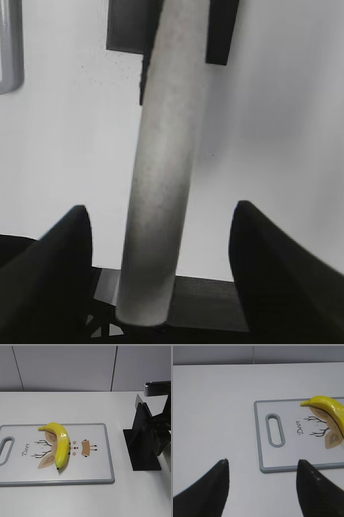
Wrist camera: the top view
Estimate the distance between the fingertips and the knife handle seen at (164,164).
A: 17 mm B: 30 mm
B
